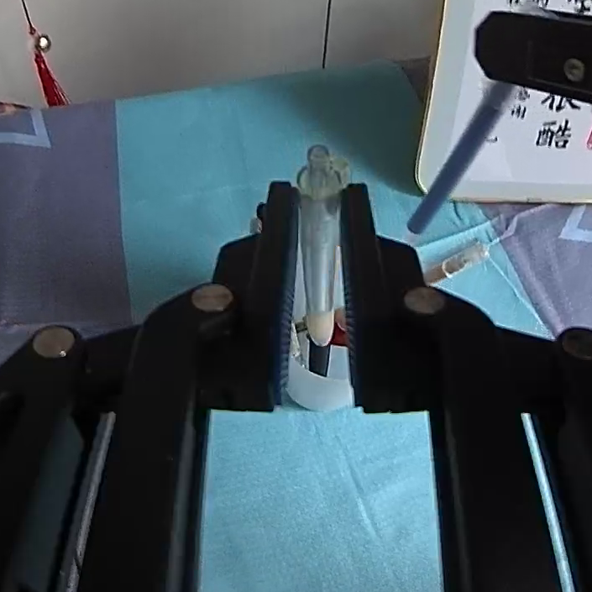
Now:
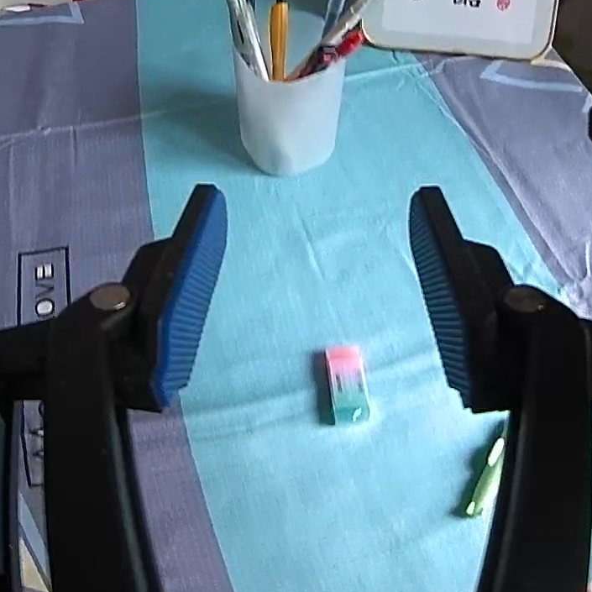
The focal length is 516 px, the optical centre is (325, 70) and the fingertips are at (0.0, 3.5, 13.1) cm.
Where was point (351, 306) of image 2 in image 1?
[410, 565]
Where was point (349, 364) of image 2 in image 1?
out of view
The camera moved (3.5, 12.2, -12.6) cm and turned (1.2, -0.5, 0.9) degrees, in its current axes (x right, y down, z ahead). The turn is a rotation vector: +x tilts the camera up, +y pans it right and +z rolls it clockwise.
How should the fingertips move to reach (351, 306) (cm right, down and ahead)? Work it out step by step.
In image 1: (410, 565)
Lens distortion: too large to triangulate
Depth by eye ≈ 29.6 cm
Right of the camera ≈ 1.6 cm
Down from the camera ≈ 14.6 cm
From the fingertips = (right, down, depth) − fingertips = (1.6, 14.6, 29.6) − (0.0, 3.5, 13.1) = (1.6, 11.1, 16.5) cm
Would the fingertips close on that exact spot? no
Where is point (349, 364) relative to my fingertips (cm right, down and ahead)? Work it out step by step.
In image 1: out of view, so can't triangulate
Depth by eye ≈ 25.7 cm
Right of the camera ≈ 1.4 cm
Down from the camera ≈ 16.6 cm
From the fingertips = (right, down, depth) − fingertips = (1.4, 16.6, 25.7) − (0.0, 3.5, 13.1) = (1.4, 13.1, 12.6) cm
Would the fingertips close on that exact spot? no
